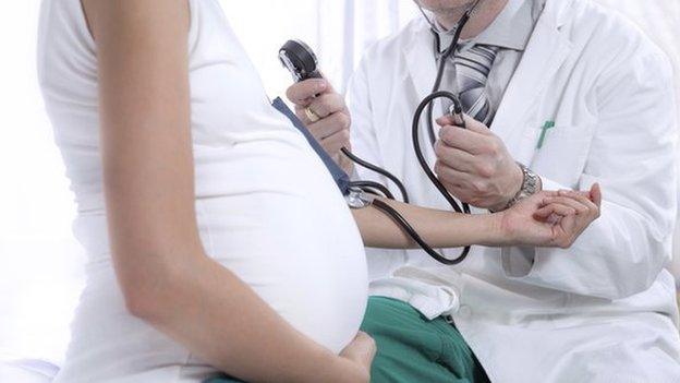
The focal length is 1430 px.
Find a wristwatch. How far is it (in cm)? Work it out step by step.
Pixel: (526, 186)
Endpoints: (507, 208), (533, 172)
Span in the image = √((533 - 507)² + (208 - 172)²) = 44 px
True span ≈ 5.5 cm
Depth = focal length · true span / span in the image = 1430 · 5.5 / 44 = 178.8 cm
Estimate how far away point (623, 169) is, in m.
1.850
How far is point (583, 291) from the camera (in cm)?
180.2
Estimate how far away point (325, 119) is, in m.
1.865
